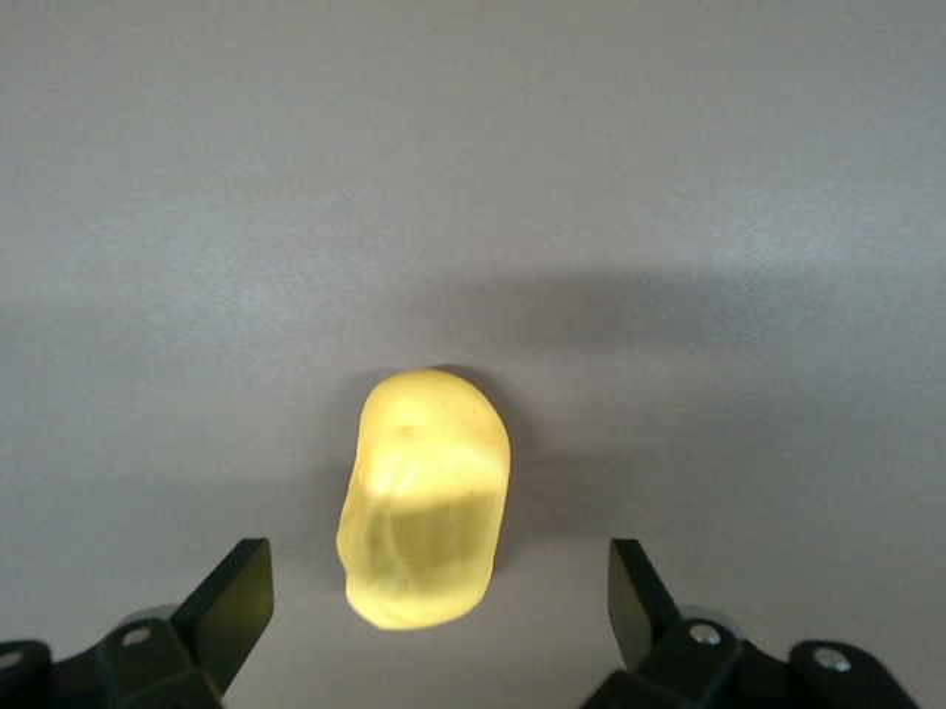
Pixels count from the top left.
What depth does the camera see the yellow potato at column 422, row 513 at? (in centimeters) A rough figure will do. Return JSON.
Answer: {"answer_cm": 18}
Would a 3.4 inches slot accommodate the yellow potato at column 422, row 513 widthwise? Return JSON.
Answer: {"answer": true}
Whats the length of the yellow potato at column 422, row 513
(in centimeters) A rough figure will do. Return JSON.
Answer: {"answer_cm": 9}
